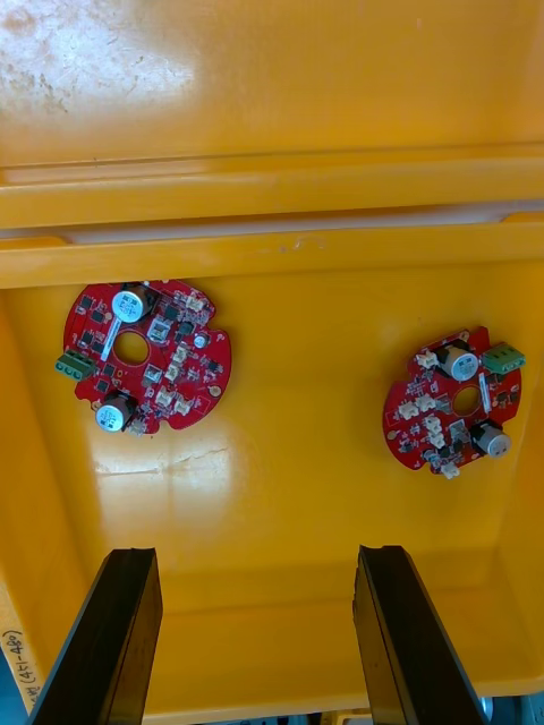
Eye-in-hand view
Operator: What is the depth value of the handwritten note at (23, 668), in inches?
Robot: Roughly 10.3 inches.
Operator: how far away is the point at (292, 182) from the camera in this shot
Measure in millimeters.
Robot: The depth is 157 millimeters.
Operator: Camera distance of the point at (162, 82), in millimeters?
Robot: That's 197 millimeters.
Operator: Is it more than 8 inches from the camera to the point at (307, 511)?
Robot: yes
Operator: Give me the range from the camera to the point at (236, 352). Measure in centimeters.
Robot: Looks like 25.0 centimeters.
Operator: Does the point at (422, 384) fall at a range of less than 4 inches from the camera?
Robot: no
